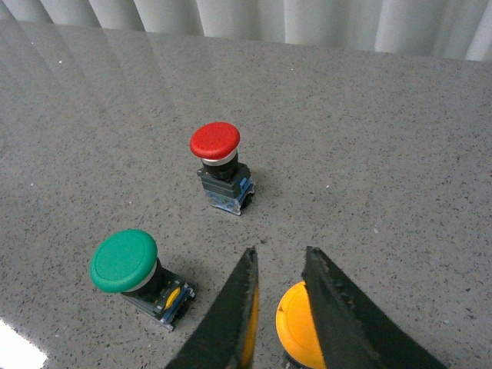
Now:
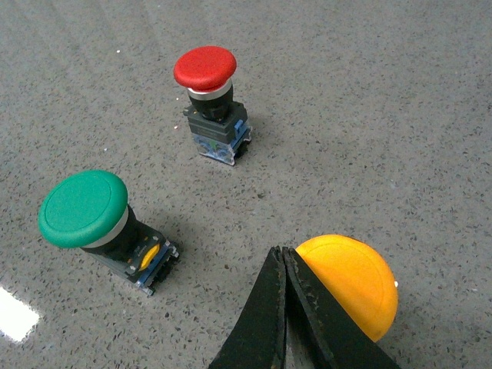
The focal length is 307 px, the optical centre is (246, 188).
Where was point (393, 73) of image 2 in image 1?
[375, 129]
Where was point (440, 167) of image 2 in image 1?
[417, 213]
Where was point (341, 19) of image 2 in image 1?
[331, 81]
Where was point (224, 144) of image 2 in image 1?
[231, 199]
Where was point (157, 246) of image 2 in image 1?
[178, 288]
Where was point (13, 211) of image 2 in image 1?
[53, 258]
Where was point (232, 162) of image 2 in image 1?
[238, 212]
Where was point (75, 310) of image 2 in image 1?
[108, 345]
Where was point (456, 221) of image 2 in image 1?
[430, 261]
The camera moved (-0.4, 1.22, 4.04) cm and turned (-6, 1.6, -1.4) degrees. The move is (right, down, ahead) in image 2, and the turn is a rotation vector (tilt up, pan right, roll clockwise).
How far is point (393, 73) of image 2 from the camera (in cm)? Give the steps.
Match in image 1: (375, 129)
Lens distortion: small
With the camera's turn undone = (375, 129) rotated by (6, -1.6, 1.4) degrees = (370, 99)
Parallax in y = 99 - 73 = 26 px
Pixels from centre = 99 - 188 = -89 px
Depth = (focal length × move down - pixels from centre × move ahead) / parallax = (307 × 1.22 - (-89) × 4.04) / 26 = (374.54 - (-359.56)) / 26 = 734.1 / 26 = 28.2 cm
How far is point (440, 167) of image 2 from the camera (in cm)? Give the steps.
Match in image 1: (417, 213)
Lens distortion: small
With the camera's turn undone = (417, 213) rotated by (6, -1.6, 1.4) degrees = (405, 185)
Parallax in x = 405 - 440 = -35 px
Pixels from centre = 405 - 246 = 159 px
Depth = (focal length × move right - pixels from centre × move ahead) / parallax = (307 × (-0.4) - 159 × 4.04) / (-35) = (-122.8 - 642.36) / (-35) = -765.16 / (-35) = 21.9 cm
